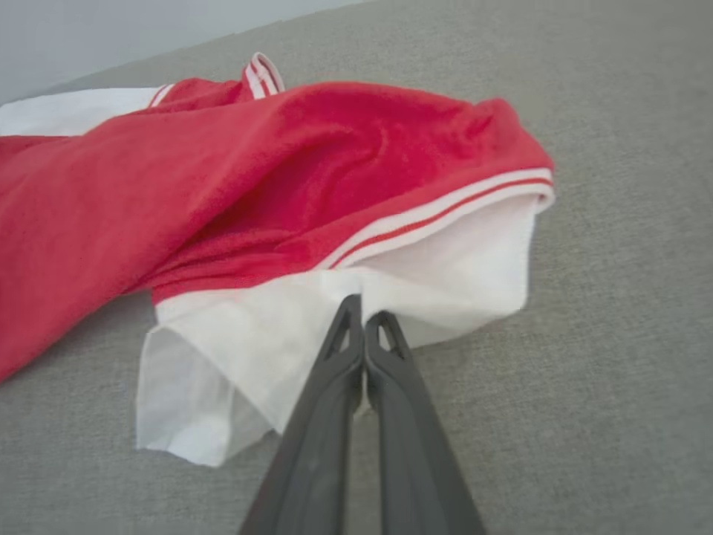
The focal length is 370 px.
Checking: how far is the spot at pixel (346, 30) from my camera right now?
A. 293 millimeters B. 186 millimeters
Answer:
A
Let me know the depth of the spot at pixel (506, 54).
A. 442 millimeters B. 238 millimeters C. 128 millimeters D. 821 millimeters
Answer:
B
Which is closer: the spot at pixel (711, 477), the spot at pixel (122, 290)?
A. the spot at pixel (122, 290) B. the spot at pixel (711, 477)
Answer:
B
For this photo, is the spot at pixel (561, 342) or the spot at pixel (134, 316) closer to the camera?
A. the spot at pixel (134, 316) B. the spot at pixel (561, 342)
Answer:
B
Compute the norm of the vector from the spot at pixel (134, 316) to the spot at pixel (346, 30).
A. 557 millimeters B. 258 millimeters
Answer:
B
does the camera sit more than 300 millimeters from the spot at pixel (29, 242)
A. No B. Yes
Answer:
A
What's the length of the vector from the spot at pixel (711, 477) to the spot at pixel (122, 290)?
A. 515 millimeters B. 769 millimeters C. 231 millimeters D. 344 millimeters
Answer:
C
